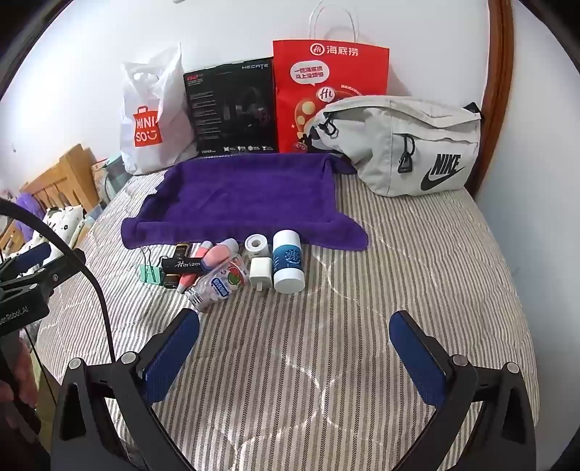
Listing them right to left as the camera sees them, which should I name first, the tape roll or the grey Nike pouch?
Answer:
the grey Nike pouch
Taking max over x of the image's centre point and the grey Nike pouch, which would be picked, the centre or the object?
Answer:
the object
